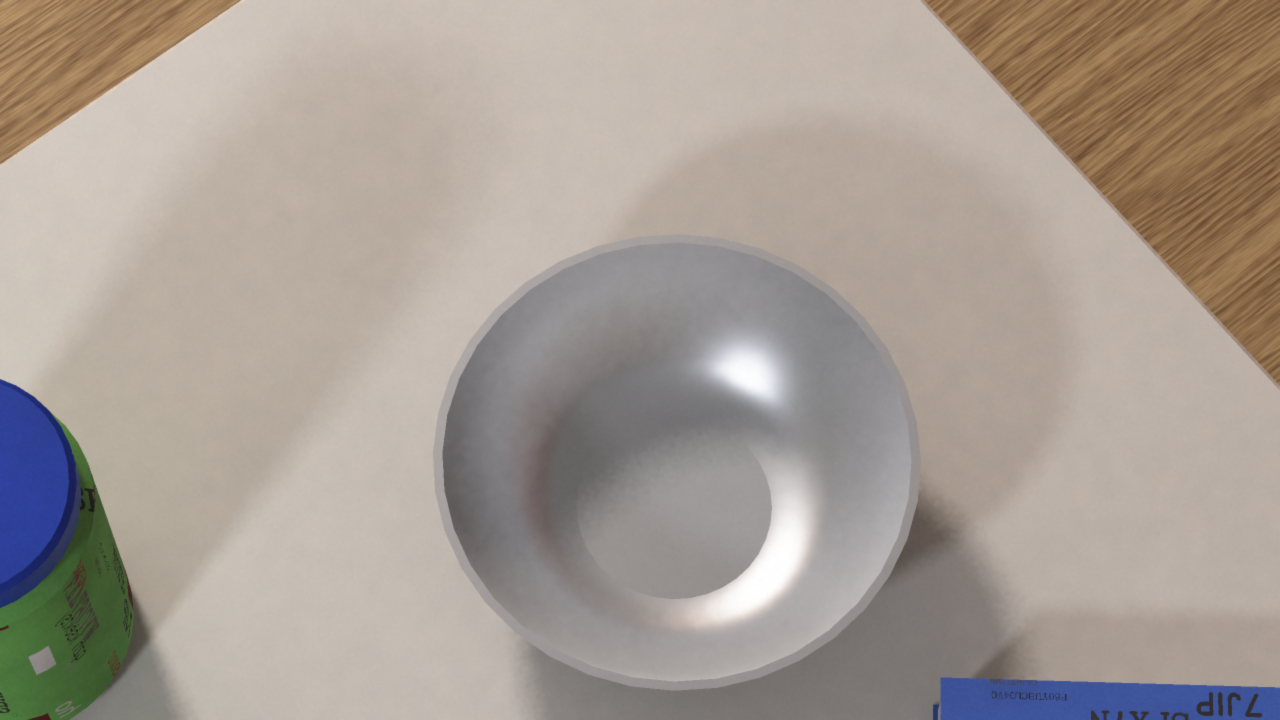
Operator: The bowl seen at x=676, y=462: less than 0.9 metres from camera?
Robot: no
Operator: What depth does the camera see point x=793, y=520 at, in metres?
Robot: 1.25 metres
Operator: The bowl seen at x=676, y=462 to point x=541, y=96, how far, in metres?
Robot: 0.14 metres
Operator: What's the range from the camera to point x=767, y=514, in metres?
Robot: 1.26 metres
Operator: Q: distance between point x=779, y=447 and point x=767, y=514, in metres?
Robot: 0.02 metres
